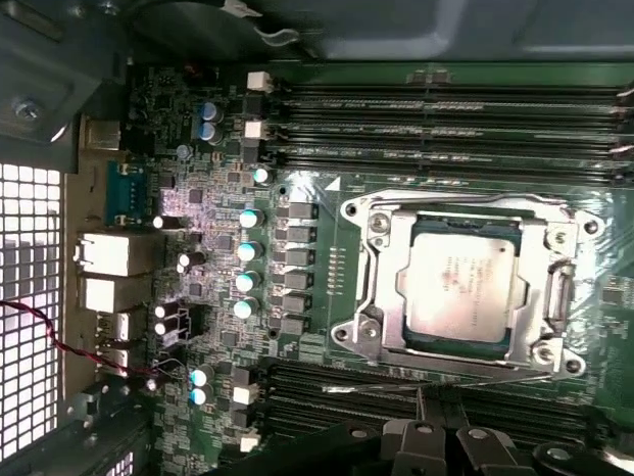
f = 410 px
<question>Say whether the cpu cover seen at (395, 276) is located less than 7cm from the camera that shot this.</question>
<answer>no</answer>
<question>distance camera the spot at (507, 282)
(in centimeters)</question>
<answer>Looks like 15.8cm.</answer>
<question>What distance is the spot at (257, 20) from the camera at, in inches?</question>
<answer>It's roughly 5.9in from the lens.</answer>
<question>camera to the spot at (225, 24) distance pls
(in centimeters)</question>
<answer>15.1cm from the camera.</answer>
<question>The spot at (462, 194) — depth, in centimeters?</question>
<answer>Depth: 16.6cm.</answer>
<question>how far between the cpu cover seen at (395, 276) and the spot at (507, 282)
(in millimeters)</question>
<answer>43mm or so.</answer>
